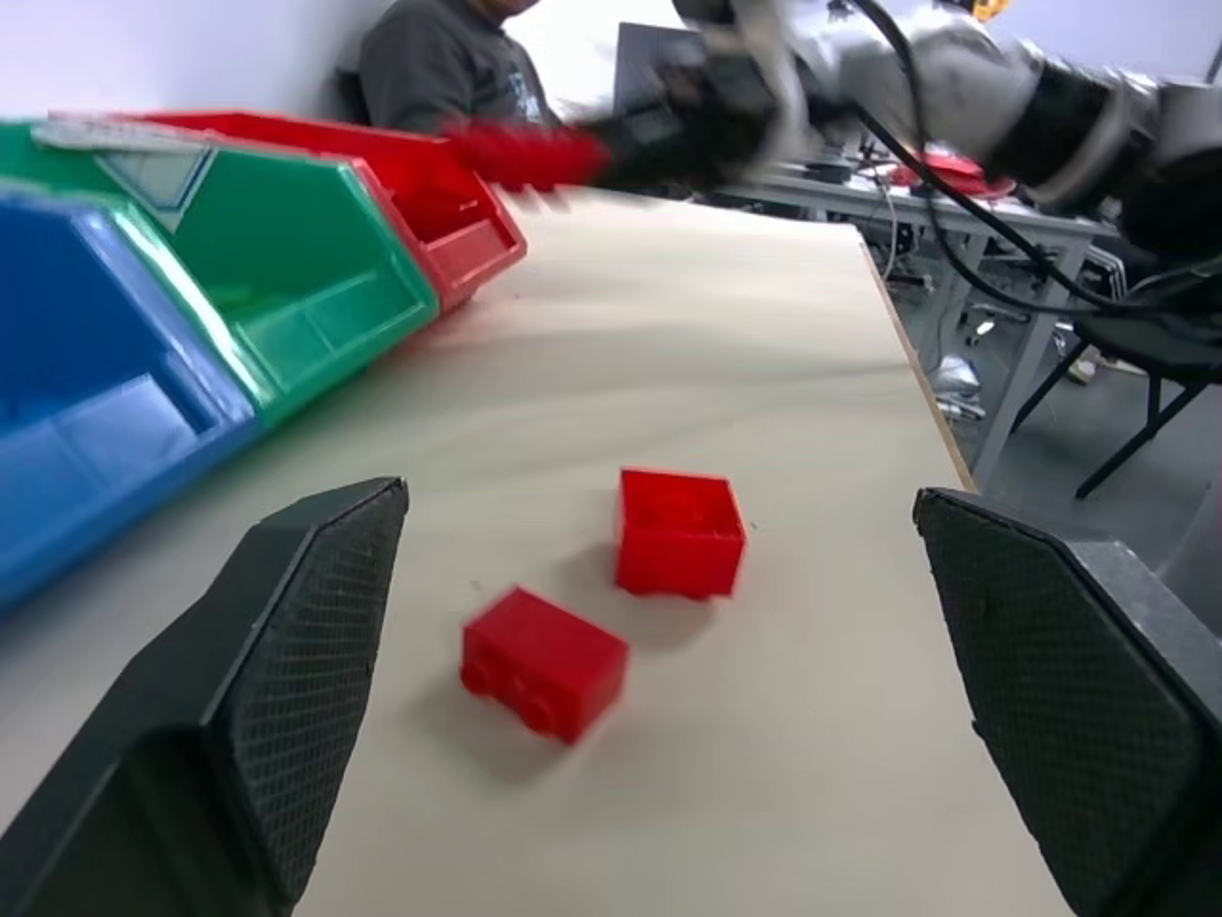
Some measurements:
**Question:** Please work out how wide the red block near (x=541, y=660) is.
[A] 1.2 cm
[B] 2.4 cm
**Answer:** B

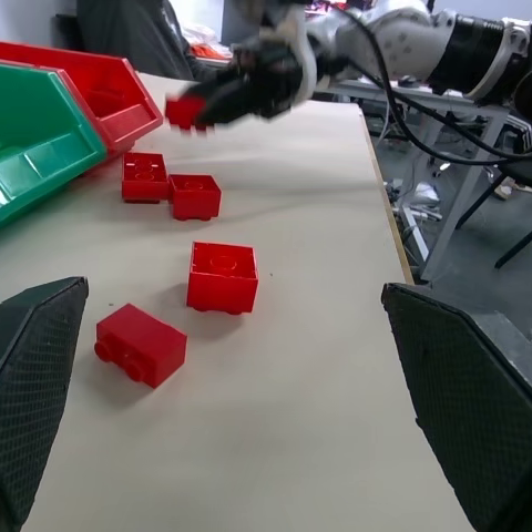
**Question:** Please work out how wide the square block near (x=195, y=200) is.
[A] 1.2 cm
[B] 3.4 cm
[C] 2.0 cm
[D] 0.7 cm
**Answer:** B

